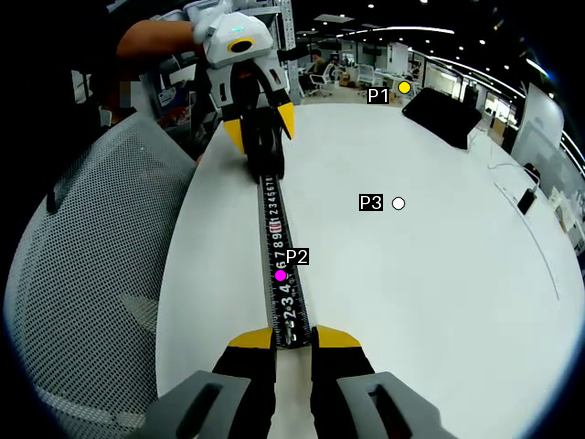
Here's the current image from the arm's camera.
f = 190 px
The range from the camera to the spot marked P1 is 108 inches.
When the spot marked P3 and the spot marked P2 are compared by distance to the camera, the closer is the spot marked P2.
